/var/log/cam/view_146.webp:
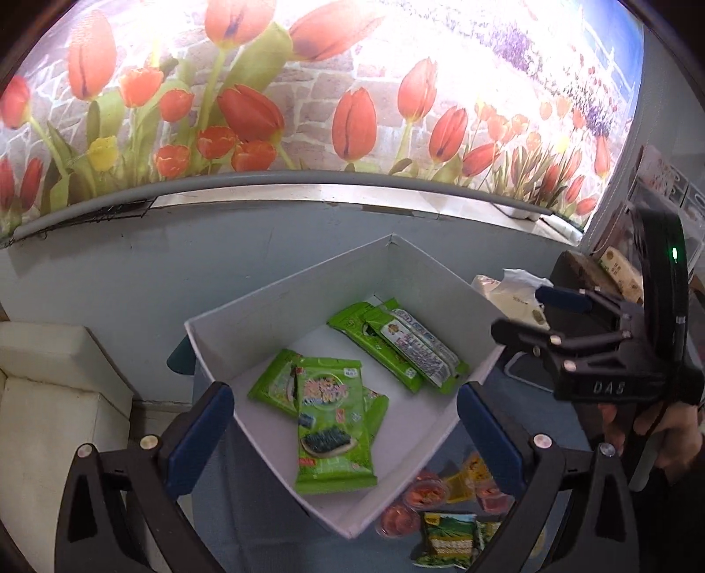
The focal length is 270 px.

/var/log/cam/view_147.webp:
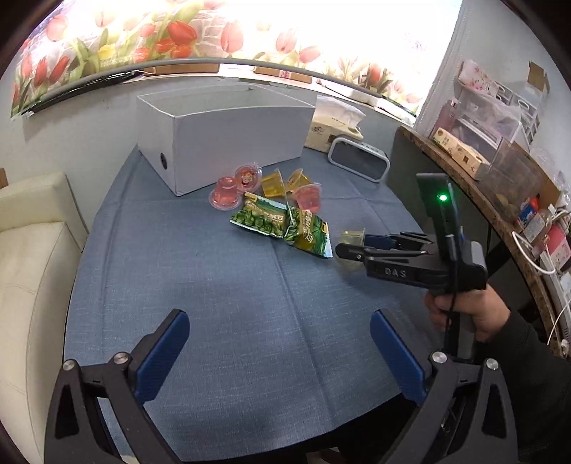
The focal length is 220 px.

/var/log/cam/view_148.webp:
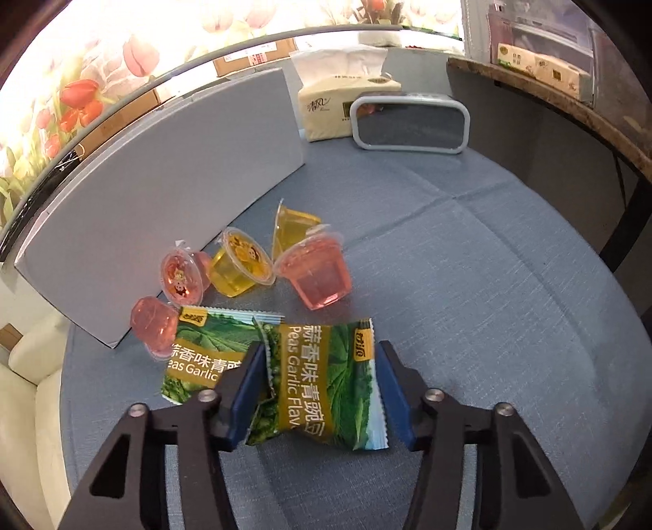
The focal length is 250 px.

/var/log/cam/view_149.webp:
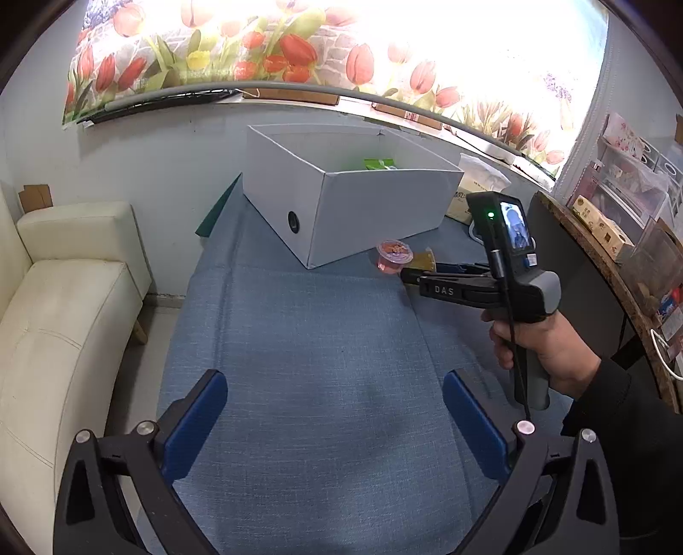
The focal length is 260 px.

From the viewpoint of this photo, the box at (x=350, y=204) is 0.27 metres away.
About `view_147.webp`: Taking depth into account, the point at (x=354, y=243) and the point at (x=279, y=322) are 0.14 metres apart.
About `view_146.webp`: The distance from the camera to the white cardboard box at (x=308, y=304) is 0.32 metres.
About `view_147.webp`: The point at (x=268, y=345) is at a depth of 0.19 metres.
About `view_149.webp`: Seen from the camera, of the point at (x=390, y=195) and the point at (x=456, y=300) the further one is the point at (x=390, y=195).
